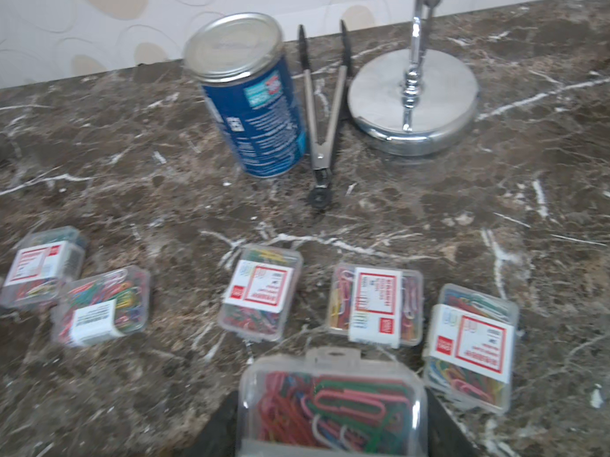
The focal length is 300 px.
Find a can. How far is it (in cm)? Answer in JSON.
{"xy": [236, 60], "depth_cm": 23.3}
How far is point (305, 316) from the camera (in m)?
0.247
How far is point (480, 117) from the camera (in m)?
0.323
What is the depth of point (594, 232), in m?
0.249
